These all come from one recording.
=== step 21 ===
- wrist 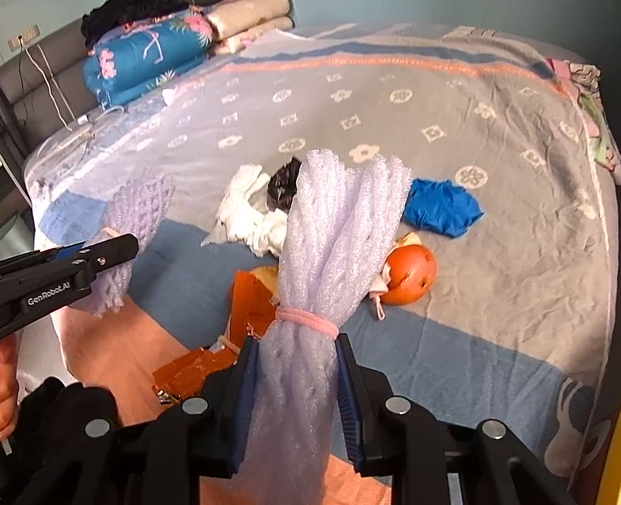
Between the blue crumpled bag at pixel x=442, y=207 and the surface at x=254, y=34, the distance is 70.1 inches.
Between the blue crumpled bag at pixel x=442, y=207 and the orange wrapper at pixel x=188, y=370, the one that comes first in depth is the orange wrapper.
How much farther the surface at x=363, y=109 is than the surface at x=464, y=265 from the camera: 10.4 inches.
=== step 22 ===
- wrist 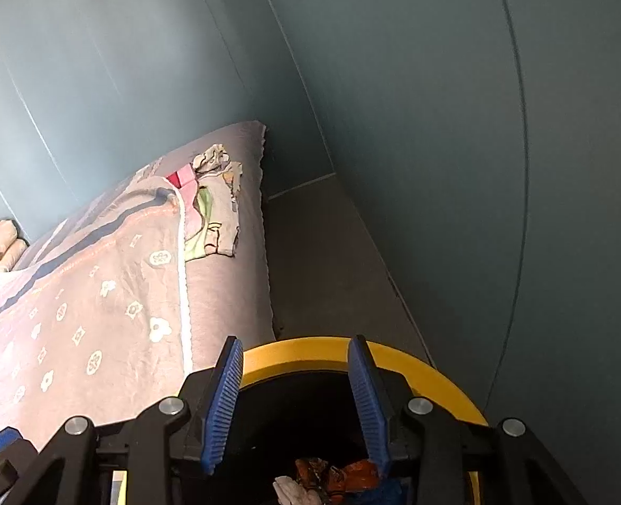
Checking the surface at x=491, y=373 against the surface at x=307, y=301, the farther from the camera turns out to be the surface at x=307, y=301.
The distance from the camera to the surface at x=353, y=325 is 36.6 inches.
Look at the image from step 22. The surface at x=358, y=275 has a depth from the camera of 42.5 inches.
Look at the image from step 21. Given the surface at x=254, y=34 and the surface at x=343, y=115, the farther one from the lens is the surface at x=254, y=34.
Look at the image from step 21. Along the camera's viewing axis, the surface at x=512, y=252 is 10.9 inches out.
